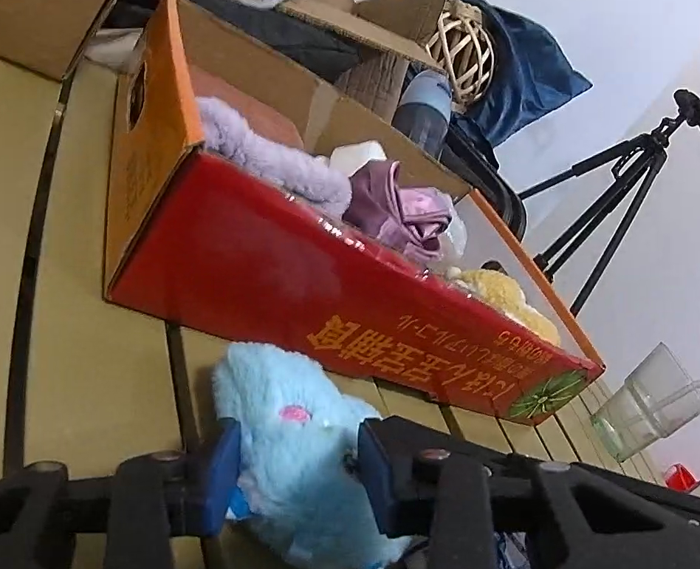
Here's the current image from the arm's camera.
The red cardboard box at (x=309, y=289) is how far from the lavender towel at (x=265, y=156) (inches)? It's about 3.5 in.
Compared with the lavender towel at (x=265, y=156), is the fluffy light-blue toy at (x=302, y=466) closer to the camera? yep
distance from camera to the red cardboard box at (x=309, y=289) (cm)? The camera is 20.9 cm from the red cardboard box at (x=309, y=289).
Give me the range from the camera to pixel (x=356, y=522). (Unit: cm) Maybe 14.4 cm.
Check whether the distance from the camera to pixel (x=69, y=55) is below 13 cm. nope
